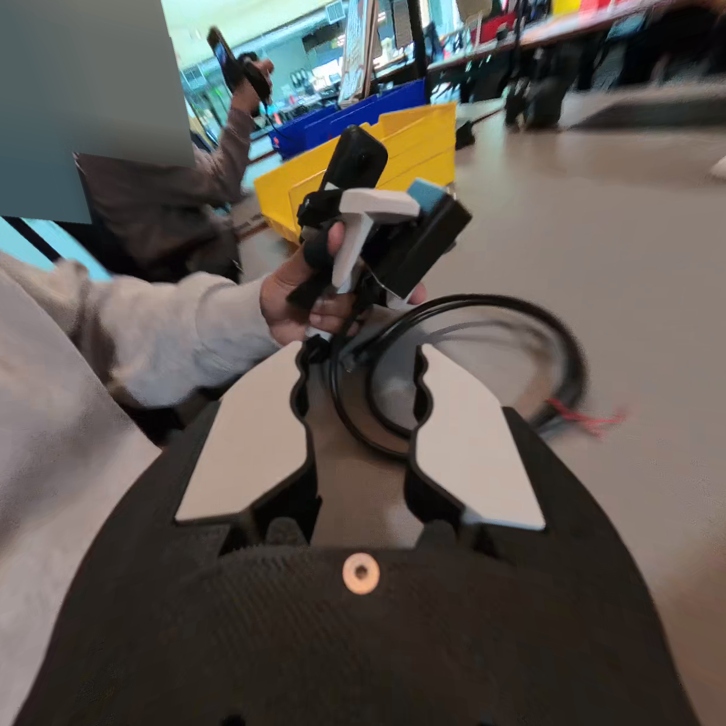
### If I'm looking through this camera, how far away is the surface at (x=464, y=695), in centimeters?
3.9

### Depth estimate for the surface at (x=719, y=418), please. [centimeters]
15.4

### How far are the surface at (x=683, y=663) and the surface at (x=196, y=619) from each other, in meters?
0.164

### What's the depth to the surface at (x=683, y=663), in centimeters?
10.6

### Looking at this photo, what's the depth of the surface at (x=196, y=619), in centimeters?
4.5

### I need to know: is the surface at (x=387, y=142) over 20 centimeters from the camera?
Yep.

